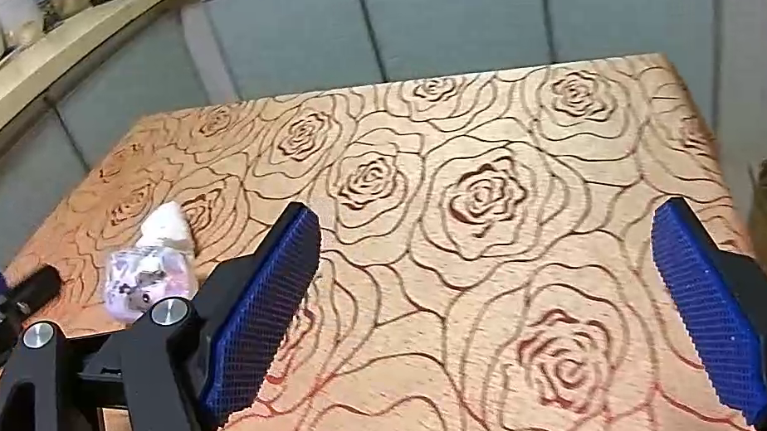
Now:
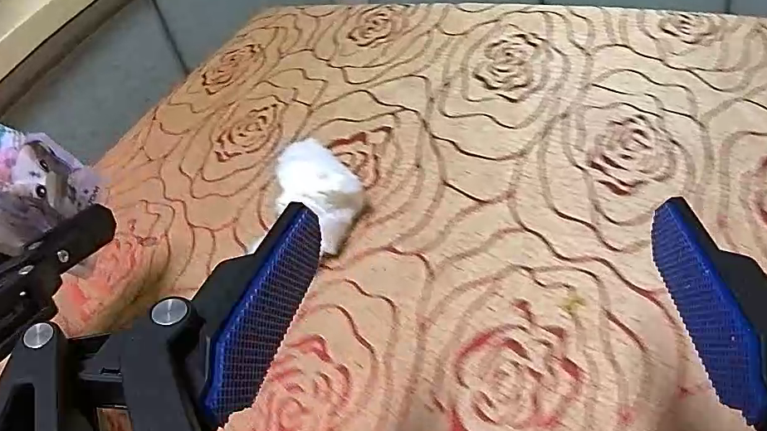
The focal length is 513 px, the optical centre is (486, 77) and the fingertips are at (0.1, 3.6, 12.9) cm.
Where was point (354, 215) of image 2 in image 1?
[191, 256]
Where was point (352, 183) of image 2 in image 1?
[191, 231]
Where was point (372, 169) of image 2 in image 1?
[206, 219]
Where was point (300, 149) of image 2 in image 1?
[162, 210]
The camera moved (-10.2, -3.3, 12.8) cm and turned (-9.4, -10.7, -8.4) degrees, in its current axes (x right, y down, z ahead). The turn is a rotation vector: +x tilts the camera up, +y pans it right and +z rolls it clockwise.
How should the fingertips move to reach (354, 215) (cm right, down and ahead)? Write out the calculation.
Same point in image 1: (191, 256)
Lens distortion: too large to triangulate
Depth by eye ≈ 25.6 cm
Right of the camera ≈ -7.0 cm
Down from the camera ≈ 7.2 cm
From the fingertips = (right, down, depth) − fingertips = (-7.0, 7.2, 25.6) − (0.1, 3.6, 12.9) = (-7.1, 3.6, 12.7) cm
Between the fingers? no
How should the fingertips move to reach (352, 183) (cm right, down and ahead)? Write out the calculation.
Same point in image 1: (191, 231)
Lens distortion: too large to triangulate
Depth by eye ≈ 25.6 cm
Right of the camera ≈ -7.0 cm
Down from the camera ≈ 5.5 cm
From the fingertips = (right, down, depth) − fingertips = (-7.0, 5.5, 25.6) − (0.1, 3.6, 12.9) = (-7.1, 1.9, 12.7) cm
Between the fingers? no
